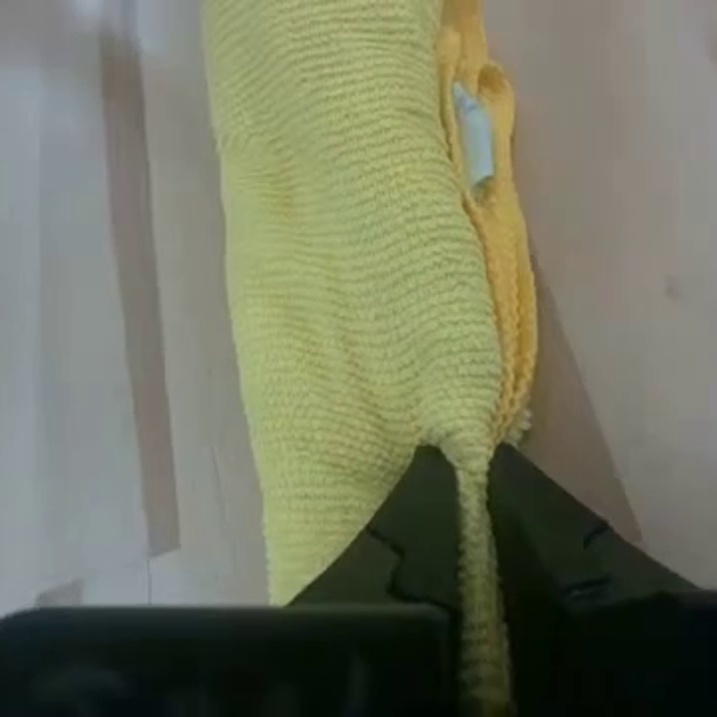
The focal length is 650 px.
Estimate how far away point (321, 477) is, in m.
0.112
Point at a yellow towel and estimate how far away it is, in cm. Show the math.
Position in the image: (349, 299)
Endpoints: (239, 368), (536, 341)
Apparent size = √((536 − 239)² + (368 − 341)²) = 298 px
Physical size ≈ 5.6 cm
Depth = focal length × physical size ÷ apparent size = 650 × 5.6 ÷ 298 = 12.2 cm
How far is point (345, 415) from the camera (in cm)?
11.3
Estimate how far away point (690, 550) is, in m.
0.091
